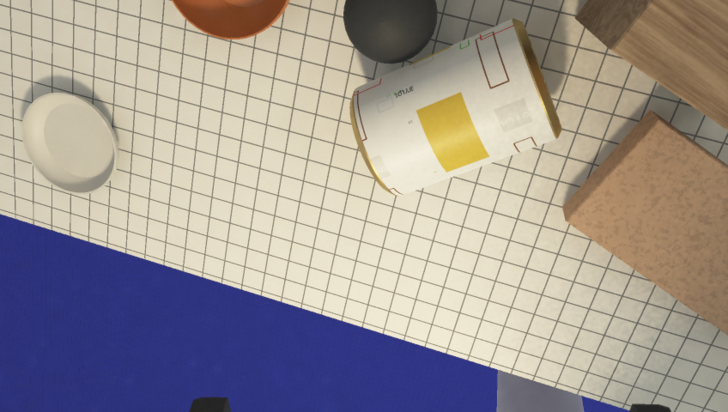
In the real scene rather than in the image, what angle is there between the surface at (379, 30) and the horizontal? Approx. 11°
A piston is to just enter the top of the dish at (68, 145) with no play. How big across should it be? Approx. 3 inches
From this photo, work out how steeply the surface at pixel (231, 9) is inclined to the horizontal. Approx. 32°
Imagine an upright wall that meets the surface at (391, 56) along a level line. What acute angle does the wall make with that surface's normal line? Approx. 54°
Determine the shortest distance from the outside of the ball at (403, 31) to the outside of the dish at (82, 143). Approx. 8 inches
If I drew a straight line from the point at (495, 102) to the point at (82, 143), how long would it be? Approx. 13 inches
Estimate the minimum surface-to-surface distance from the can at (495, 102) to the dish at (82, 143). Approx. 8 inches
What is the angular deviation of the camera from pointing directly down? Approx. 25°
